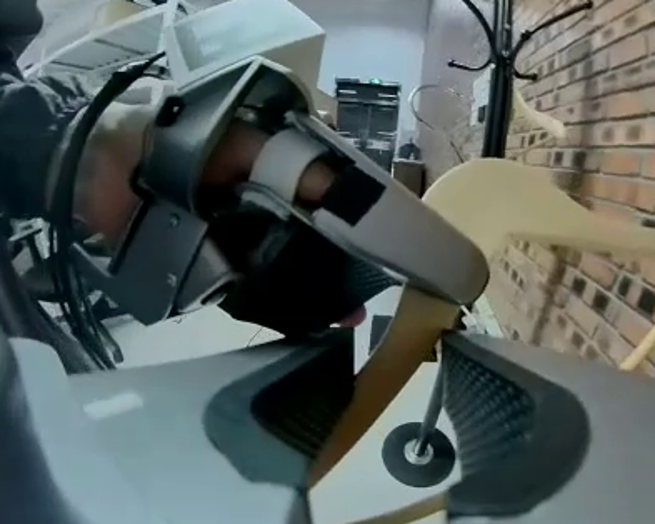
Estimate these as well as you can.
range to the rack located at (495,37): 32 cm
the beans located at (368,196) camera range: no beans visible
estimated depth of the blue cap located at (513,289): no blue cap visible
